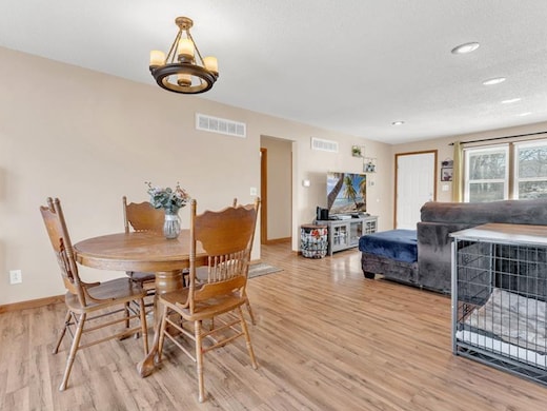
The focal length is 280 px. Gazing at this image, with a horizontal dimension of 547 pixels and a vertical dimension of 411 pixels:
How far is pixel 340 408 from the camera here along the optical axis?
145cm

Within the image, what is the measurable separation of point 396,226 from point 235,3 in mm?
6901

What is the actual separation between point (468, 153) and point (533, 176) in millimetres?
1150

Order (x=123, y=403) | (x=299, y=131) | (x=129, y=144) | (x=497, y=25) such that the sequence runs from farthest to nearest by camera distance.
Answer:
(x=299, y=131), (x=129, y=144), (x=497, y=25), (x=123, y=403)

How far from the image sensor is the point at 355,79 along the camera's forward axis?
3258mm

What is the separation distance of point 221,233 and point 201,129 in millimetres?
2541

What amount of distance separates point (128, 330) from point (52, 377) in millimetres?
483

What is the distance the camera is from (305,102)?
4.00 m

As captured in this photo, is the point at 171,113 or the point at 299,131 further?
the point at 299,131

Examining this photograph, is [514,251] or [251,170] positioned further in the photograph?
[251,170]

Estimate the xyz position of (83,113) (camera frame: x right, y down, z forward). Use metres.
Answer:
(-1.97, -0.95, 2.68)

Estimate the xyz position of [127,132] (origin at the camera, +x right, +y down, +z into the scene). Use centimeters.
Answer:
(-165, -83, 298)

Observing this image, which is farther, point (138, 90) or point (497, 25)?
point (138, 90)

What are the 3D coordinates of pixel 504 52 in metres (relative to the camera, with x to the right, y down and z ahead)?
(2.10, -1.41, 2.72)

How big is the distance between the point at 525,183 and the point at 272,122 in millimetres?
5037

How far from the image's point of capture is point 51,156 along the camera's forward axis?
98.7 inches

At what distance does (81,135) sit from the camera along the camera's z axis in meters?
2.67

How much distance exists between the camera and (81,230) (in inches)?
107

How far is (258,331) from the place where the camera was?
86.6 inches

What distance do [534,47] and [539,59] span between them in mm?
341

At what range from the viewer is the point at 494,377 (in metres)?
1.76

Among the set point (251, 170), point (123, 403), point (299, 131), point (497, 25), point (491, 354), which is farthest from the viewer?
point (299, 131)

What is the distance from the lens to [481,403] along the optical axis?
5.05 ft
